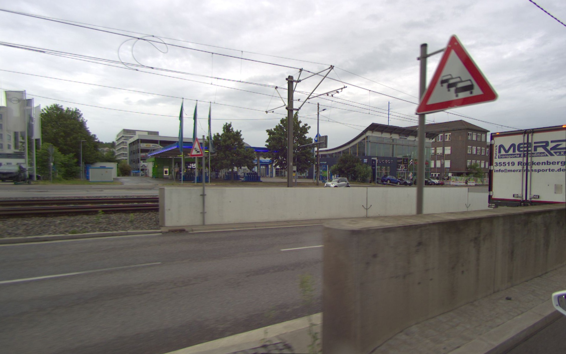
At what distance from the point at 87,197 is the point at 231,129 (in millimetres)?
25652

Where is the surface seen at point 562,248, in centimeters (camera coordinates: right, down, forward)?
(477, 114, 500)

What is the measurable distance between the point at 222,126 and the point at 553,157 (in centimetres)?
3406

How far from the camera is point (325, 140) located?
3750cm

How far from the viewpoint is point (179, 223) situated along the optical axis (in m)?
10.4

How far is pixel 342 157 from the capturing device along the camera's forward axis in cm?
5805

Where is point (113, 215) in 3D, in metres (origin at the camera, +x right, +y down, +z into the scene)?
(-6.06, 1.23, 10.25)

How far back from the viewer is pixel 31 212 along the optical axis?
9.93 m

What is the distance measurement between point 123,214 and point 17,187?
18895 mm

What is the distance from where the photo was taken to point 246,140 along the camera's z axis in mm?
44941

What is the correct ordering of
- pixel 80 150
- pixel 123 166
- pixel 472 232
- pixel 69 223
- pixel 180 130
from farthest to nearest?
pixel 123 166 > pixel 80 150 > pixel 180 130 > pixel 69 223 > pixel 472 232

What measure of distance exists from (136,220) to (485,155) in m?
13.7

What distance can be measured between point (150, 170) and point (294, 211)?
65268 mm

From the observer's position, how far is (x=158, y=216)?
33.9ft

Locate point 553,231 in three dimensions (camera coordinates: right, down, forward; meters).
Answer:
(4.41, 0.83, 4.77)

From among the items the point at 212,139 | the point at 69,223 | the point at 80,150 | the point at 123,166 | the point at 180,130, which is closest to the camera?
the point at 69,223

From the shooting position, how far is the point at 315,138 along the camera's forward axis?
4430cm

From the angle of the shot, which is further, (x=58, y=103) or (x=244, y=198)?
(x=58, y=103)

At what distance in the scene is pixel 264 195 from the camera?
12.5 m

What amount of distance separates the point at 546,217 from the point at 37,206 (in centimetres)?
1481

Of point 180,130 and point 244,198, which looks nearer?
point 244,198

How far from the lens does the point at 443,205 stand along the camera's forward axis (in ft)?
64.5
